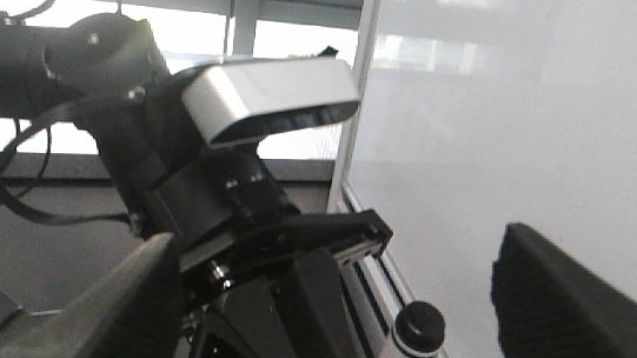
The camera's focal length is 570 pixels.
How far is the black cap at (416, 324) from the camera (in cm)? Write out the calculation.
True size ~ 1.3 cm
Endpoints: (397, 315), (443, 337)
Size in pixels = sqrt((443 - 397)**2 + (337 - 315)**2) = 51 px
Distance = focal length * true size / size in pixels = 570 * 1.3 / 51 = 14.5 cm
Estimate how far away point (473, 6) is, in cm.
56.4
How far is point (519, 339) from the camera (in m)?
0.100
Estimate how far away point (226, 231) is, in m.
0.230
